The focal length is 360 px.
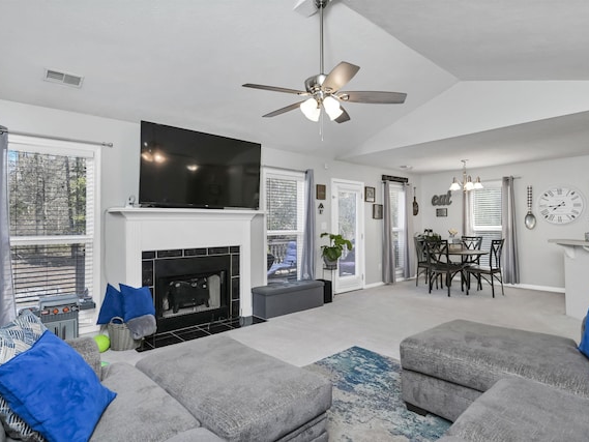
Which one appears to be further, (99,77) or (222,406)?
(99,77)

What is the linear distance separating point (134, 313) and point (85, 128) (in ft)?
6.46

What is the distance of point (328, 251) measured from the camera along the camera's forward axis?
5750mm

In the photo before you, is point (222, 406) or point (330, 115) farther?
point (330, 115)

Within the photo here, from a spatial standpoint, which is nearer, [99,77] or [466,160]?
[99,77]

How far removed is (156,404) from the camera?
1570 mm

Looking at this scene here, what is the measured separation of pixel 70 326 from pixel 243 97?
288 cm

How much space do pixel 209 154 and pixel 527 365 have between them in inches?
146

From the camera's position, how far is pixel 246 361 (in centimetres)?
205

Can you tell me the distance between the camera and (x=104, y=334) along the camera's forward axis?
3.75 m

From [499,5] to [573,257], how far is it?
3.76 m

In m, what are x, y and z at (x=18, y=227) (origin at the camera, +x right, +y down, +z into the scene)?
(-2.62, 0.06, 3.45)

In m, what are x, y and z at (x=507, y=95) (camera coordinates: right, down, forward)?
(2.51, -1.48, 4.19)

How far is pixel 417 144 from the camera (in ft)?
17.1

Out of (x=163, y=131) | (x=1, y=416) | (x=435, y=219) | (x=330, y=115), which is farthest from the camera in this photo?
(x=435, y=219)

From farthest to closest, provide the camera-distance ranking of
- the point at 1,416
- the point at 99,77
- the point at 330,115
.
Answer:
1. the point at 99,77
2. the point at 330,115
3. the point at 1,416

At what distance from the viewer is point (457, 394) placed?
210 cm

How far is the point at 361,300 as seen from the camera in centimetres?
576

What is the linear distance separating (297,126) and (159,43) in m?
2.26

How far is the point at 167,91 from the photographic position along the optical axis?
3.66 m

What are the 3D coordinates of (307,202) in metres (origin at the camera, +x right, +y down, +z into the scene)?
(0.21, -0.30, 5.68)

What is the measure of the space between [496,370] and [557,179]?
5932mm

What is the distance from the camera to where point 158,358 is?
2164mm
